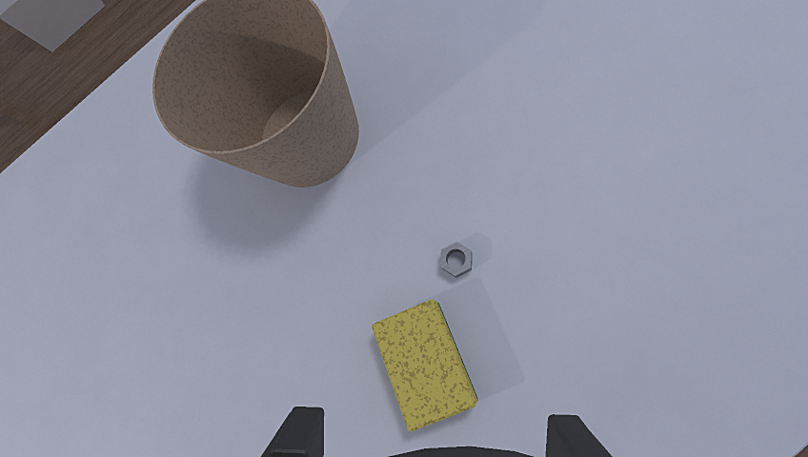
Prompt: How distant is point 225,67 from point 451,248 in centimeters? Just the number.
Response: 26

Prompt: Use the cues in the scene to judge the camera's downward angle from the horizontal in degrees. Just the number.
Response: 71

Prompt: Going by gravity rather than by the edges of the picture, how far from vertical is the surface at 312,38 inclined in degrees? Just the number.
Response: 8

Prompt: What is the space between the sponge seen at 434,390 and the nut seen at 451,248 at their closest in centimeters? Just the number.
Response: 3

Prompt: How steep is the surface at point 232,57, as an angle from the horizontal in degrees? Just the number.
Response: 81

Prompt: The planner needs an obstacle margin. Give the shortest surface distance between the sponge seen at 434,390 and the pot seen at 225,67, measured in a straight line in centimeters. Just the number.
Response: 14

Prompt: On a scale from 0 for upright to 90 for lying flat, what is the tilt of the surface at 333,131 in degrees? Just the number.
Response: 9

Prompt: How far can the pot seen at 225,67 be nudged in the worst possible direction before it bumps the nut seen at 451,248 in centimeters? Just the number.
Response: 13

